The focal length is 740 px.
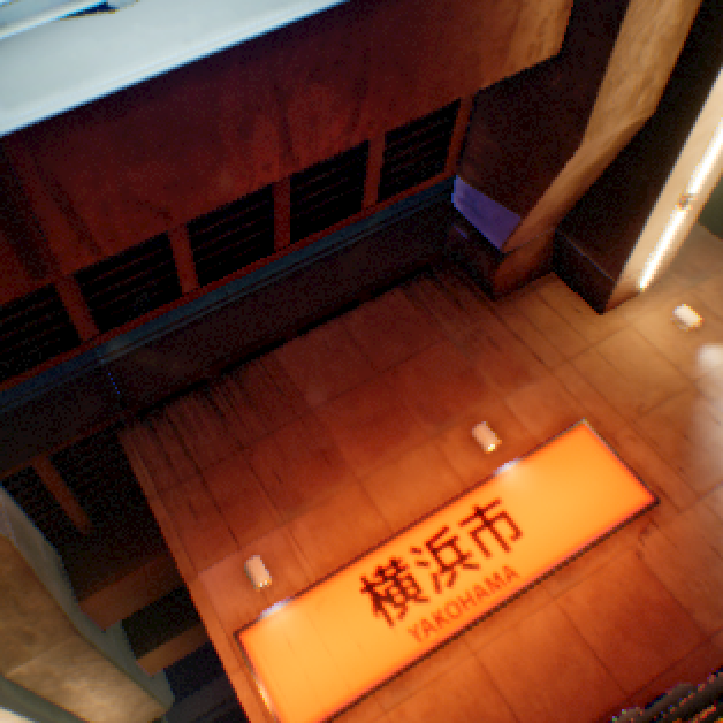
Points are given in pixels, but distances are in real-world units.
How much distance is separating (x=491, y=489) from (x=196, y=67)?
841 cm

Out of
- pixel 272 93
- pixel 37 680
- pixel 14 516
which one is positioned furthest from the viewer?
pixel 37 680

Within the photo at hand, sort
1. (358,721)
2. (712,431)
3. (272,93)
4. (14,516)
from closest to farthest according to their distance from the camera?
(272,93)
(358,721)
(14,516)
(712,431)

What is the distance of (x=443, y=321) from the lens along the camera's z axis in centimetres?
1454

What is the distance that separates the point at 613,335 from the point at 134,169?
33.1 feet

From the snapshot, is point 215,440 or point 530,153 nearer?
point 530,153

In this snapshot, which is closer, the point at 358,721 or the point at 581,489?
the point at 358,721

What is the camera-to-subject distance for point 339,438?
13187 millimetres

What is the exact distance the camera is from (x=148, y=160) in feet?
24.2

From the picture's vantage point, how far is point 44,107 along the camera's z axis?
635cm

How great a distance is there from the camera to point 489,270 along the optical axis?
567 inches

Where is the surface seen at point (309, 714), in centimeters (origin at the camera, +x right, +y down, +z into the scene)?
(-81, 481, 1084)

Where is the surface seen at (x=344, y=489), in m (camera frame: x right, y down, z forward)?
(-0.37, 2.06, 12.72)

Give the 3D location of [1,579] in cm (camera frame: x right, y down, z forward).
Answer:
(-595, 353, 1191)

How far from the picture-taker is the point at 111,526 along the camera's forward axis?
51.8ft

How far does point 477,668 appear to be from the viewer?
11462 millimetres

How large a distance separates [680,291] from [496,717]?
8.54 metres

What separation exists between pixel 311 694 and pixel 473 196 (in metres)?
8.50

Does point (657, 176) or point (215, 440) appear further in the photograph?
point (215, 440)

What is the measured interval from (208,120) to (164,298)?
4.89 metres

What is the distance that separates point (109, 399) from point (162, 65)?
8.16m

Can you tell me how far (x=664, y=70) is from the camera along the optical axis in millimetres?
10371

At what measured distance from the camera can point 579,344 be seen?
14372 mm
